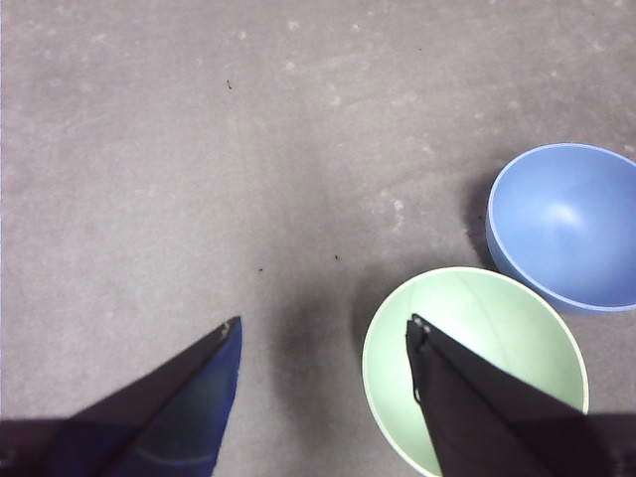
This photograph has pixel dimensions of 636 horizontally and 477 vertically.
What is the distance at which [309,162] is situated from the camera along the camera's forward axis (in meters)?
0.49

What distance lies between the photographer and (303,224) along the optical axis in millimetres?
458

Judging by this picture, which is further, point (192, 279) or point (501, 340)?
point (192, 279)

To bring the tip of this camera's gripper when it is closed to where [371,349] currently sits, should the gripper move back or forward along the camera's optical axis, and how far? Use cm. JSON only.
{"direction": "forward", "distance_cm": 19.7}

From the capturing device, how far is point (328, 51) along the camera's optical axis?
0.58m

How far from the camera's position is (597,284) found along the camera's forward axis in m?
0.39

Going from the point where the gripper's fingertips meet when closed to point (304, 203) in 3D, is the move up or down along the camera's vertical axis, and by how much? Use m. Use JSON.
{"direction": "up", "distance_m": 0.064}

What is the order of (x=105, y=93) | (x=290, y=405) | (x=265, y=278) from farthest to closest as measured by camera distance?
(x=105, y=93) > (x=265, y=278) > (x=290, y=405)

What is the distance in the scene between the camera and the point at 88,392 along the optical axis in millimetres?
392

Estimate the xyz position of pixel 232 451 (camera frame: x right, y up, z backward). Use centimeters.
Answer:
(-7.5, -17.1, -36.4)

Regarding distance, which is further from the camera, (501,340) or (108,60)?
(108,60)

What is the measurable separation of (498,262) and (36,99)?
57.4cm

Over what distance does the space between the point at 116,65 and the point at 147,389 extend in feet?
1.99

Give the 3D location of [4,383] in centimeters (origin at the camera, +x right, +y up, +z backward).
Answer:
(-28.5, -12.8, -40.0)

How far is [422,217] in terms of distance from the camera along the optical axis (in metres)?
0.45

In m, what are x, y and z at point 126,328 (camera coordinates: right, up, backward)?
(-0.183, -0.082, -0.418)

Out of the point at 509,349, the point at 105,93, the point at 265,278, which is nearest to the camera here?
the point at 509,349

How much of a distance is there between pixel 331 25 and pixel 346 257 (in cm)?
34.2

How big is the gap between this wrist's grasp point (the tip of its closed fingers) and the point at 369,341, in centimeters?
20.0

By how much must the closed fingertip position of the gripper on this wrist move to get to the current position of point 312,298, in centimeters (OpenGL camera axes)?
(-1.2, -2.9, -28.7)

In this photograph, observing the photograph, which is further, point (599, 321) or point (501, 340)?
point (599, 321)

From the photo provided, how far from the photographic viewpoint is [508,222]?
423 mm

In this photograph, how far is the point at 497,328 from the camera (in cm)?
35.9

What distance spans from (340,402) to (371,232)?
164 mm

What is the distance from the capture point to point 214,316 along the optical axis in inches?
16.45

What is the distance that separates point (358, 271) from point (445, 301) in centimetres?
9.5

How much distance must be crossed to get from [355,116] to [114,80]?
1.019 ft
